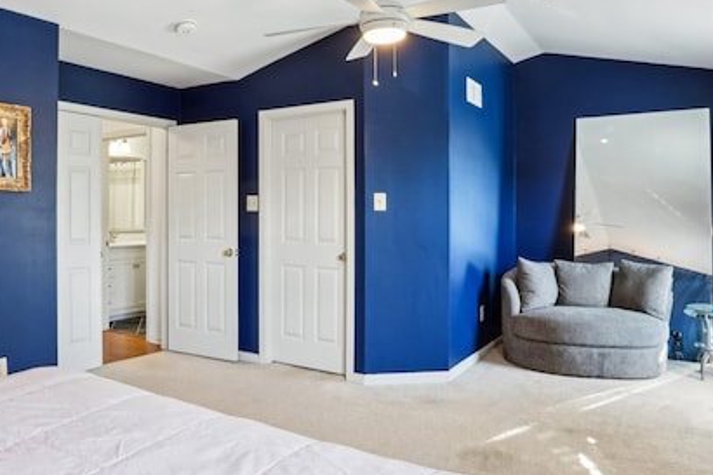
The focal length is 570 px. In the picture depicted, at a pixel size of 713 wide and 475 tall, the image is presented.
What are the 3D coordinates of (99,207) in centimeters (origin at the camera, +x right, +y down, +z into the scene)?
(-213, -24, 450)

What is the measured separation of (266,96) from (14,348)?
8.77 ft

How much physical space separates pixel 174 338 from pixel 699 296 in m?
4.57

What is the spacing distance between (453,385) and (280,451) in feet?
9.62

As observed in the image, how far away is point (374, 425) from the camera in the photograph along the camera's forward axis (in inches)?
135

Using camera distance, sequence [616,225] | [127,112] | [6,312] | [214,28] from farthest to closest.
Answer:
[616,225] → [127,112] → [214,28] → [6,312]

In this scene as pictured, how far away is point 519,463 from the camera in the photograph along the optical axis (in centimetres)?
295

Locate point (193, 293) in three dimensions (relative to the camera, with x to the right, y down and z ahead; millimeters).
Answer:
(-1472, 502, 5001)

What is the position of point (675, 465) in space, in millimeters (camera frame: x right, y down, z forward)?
(1551, 1119, 3014)

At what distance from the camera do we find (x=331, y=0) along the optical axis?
12.4 feet

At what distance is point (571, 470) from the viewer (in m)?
2.91

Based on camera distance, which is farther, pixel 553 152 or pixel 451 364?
pixel 553 152

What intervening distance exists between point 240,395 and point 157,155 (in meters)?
2.51

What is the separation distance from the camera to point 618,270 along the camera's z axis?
527 cm

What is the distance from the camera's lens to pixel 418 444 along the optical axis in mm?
3148

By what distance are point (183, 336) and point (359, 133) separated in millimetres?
2442

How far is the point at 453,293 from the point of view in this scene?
4.41 metres

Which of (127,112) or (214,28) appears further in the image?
(127,112)

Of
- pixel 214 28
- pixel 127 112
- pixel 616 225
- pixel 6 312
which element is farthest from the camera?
pixel 616 225

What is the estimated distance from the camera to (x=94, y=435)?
154cm

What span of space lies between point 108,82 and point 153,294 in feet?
6.49

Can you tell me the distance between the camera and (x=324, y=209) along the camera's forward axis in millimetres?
4495

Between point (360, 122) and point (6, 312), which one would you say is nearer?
point (6, 312)
